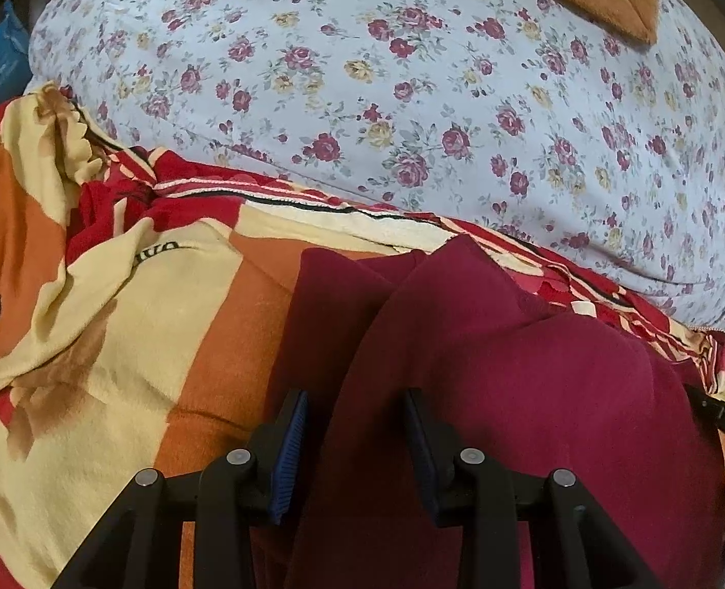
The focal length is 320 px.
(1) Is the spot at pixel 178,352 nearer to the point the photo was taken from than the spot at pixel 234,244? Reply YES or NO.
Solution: YES
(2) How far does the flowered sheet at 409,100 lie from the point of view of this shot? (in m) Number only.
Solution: 0.232
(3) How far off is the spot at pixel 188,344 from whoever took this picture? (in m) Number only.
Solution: 0.145
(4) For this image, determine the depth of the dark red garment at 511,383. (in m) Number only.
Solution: 0.129
